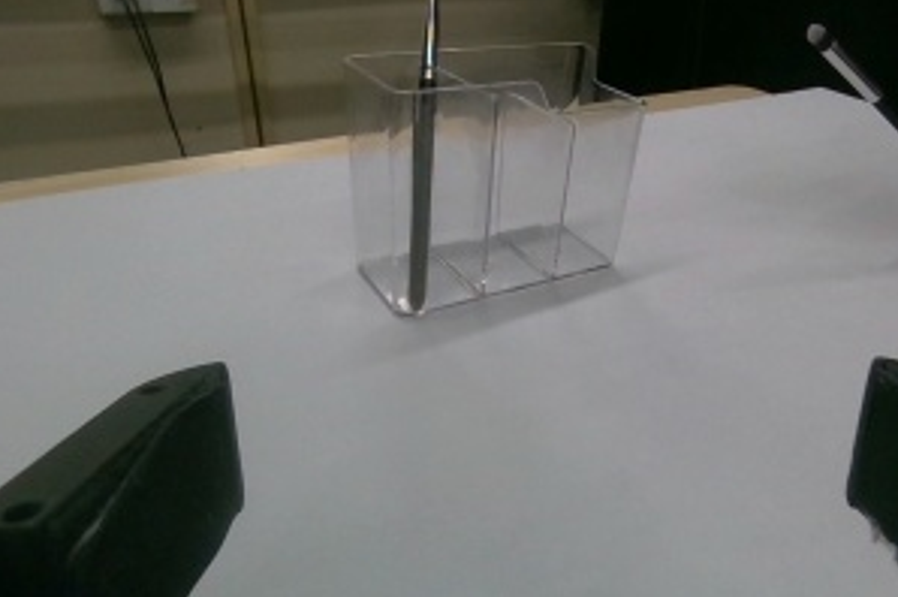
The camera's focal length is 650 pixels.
Let's figure out how wide the organizer near (534, 146) is. (in cm) Number only. -> 13.1
What's the camera depth reading for the organizer near (534, 146) (cm)? Number only. -> 27.9
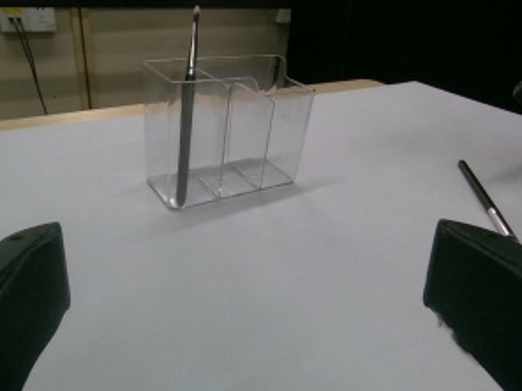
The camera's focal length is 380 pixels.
What's the camera depth reading for the organizer near (251, 103) (cm)? Number only. -> 27.9
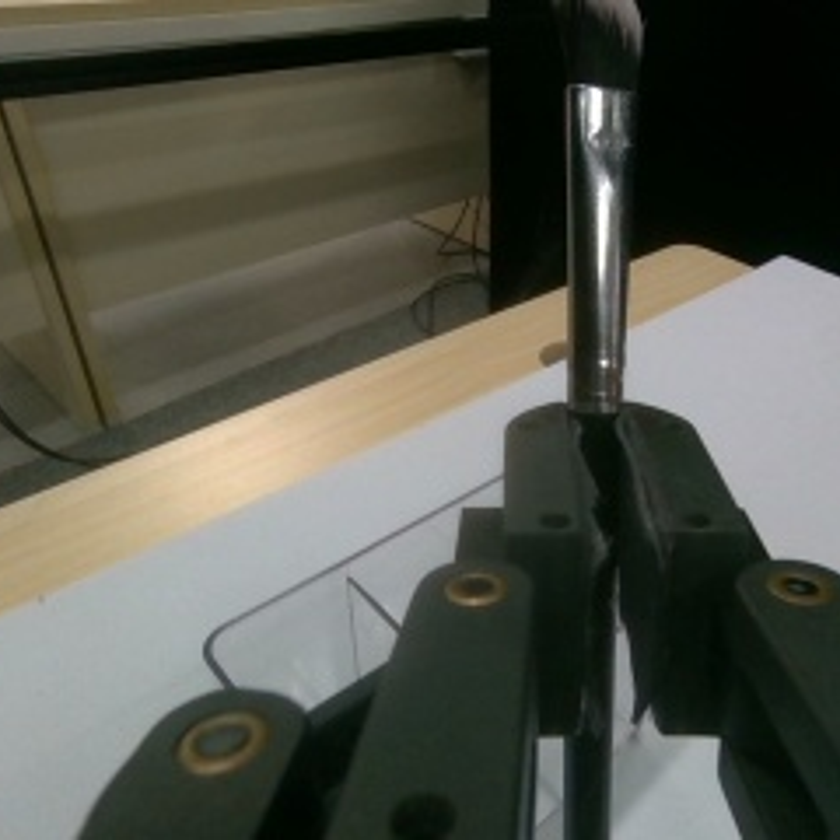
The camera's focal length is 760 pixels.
What's the camera depth reading for the brush handle near (600, 110) (cm)? Number only. -> 8.6
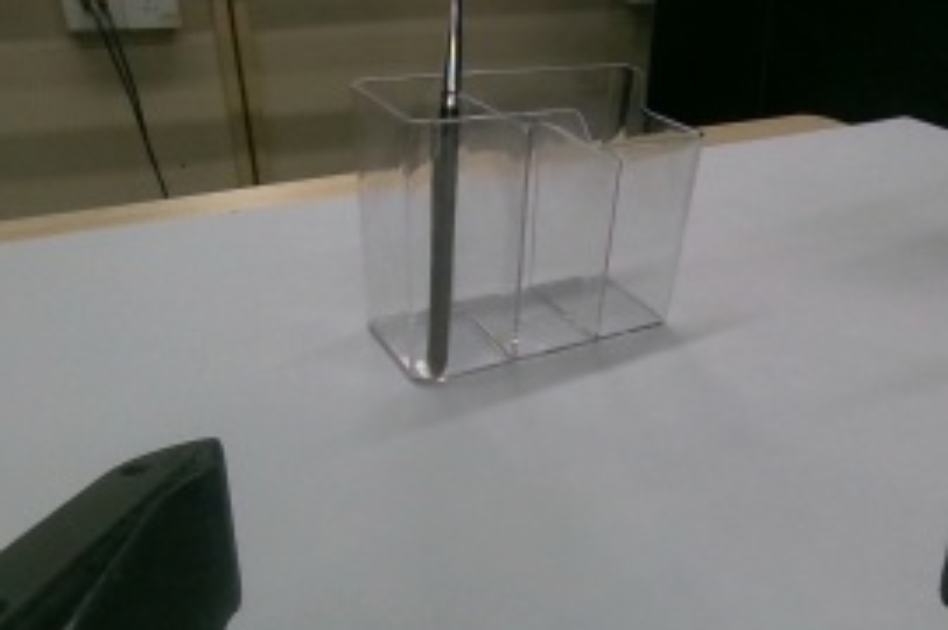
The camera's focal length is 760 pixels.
What's the camera depth reading for the organizer near (578, 162) (cm)? Number only. -> 27.4
